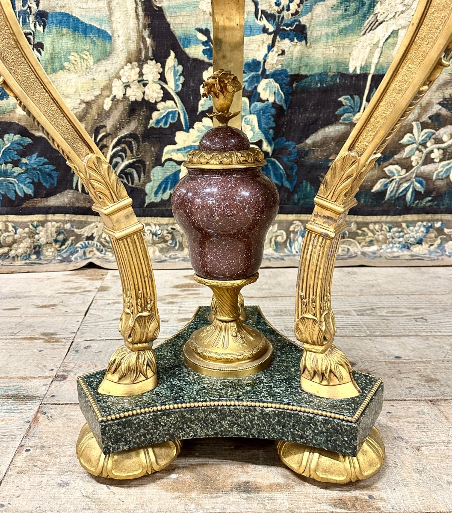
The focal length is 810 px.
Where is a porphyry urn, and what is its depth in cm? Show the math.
Pixel: (226, 236)
Endpoints: (220, 69), (228, 377)
Size in pixels = sqrt((228 - 220)^2 + (377 - 69)^2) = 308 px
True size ≈ 45.9 cm
Depth = focal length * true size / size in pixels = 810 * 45.9 / 308 = 120.7 cm
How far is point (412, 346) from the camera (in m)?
1.553
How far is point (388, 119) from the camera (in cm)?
104.9
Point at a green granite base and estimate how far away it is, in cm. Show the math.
Pixel: (230, 402)
Endpoints: (80, 400), (382, 402)
Size in pixels = sqrt((382 - 80)^2 + (402 - 400)^2) = 302 px
True size ≈ 43.7 cm
Depth = focal length * true size / size in pixels = 810 * 43.7 / 302 = 117.2 cm
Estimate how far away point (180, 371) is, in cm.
125.3
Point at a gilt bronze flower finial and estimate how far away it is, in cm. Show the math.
Pixel: (222, 94)
Endpoints: (220, 69), (223, 125)
Size in pixels = sqrt((223 - 220)^2 + (125 - 69)^2) = 56 px
True size ≈ 8.3 cm
Depth = focal length * true size / size in pixels = 810 * 8.3 / 56 = 120.1 cm
